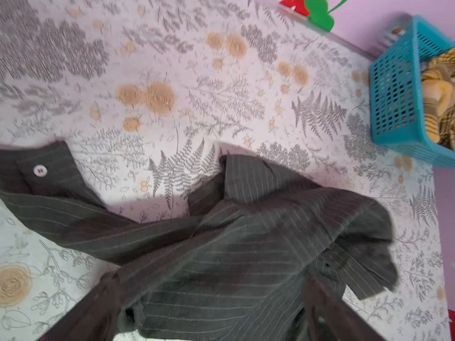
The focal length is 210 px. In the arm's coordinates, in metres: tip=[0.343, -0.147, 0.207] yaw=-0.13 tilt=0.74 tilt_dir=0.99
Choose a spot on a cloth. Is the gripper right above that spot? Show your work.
Cloth: pixel (229, 260)
Going straight down, the gripper lands at: (158, 238)
Gap right in the image ~ 0.085 m
Gap up in the image ~ -0.027 m
Image right, in the arm's axes = (cos(yaw), sin(yaw)) = (cos(-0.13), sin(-0.13)) = (0.992, -0.130)
Image up, in the arm's axes = (-sin(yaw), cos(yaw)) = (0.130, 0.992)
Move = gap right * image right + gap up * image up = 0.085 * (0.992, -0.130) + (-0.027) * (0.130, 0.992) = (0.081, -0.038) m
Goal = tip + move = (0.343, -0.147) + (0.081, -0.038) = (0.424, -0.185) m
Distance to move = sqrt(0.081**2 + (-0.038)**2) = 0.089 m
Lined up (within 0.02 m)? 0.089 >= 0.02, so no
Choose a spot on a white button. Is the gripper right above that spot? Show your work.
White button: pixel (40, 170)
Going straight down, the gripper lands at: (158, 238)
Gap right in the image ~ -0.129 m
Gap up in the image ~ 0.071 m
Image right, in the arm's axes = (cos(yaw), sin(yaw)) = (cos(-0.13), sin(-0.13)) = (0.992, -0.130)
Image up, in the arm's axes = (-sin(yaw), cos(yaw)) = (0.130, 0.992)
Move = gap right * image right + gap up * image up = -0.129 * (0.992, -0.130) + 0.071 * (0.130, 0.992) = (-0.119, 0.087) m
Goal = tip + move = (0.343, -0.147) + (-0.119, 0.087) = (0.224, -0.060) m
Distance to move = sqrt((-0.119)**2 + 0.087**2) = 0.147 m
Lined up (within 0.02 m)? 0.147 >= 0.02, so no
